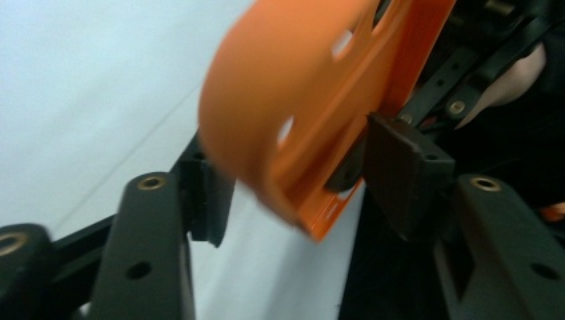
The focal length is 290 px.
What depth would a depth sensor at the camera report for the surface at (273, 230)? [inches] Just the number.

9.4

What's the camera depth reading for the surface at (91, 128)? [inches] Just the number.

8.7

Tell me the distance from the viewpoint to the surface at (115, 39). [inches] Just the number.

10.8

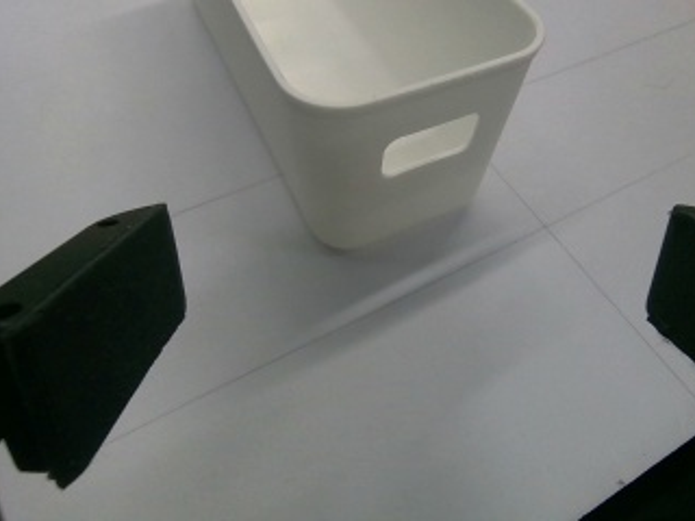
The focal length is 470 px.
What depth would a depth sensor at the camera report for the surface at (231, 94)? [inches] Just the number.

11.3

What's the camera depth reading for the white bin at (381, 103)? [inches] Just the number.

5.7

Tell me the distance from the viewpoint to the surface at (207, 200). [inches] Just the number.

9.6

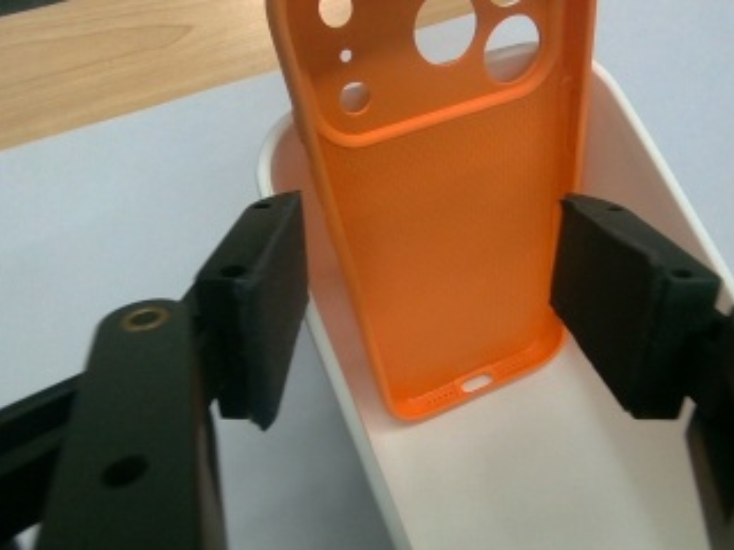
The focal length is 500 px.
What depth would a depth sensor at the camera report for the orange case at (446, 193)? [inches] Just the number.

5.4

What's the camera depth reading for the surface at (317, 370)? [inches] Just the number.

7.7

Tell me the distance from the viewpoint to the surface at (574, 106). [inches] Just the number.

5.1

